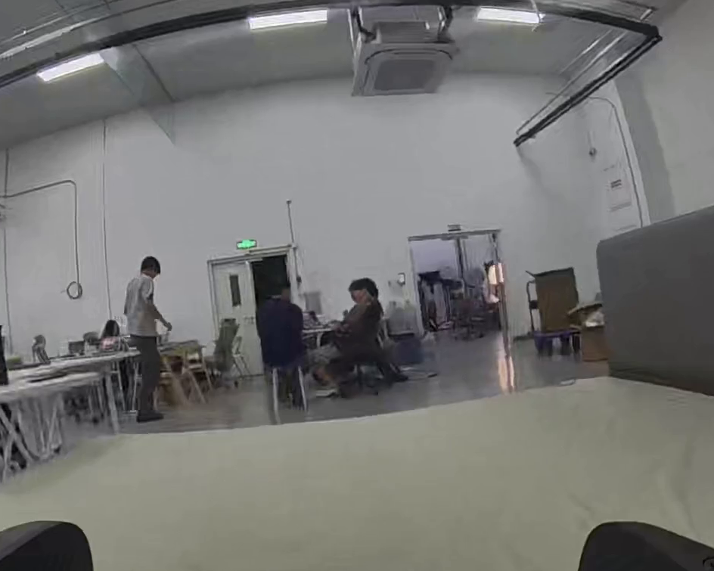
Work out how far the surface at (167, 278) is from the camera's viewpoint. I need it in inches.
about 273 in

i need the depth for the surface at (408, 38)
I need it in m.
about 3.76 m

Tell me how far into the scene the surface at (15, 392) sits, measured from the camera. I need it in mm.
about 938 mm

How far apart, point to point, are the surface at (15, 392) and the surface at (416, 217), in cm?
about 693 cm

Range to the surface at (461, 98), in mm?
about 7632 mm

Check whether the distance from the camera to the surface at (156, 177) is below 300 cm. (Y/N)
N

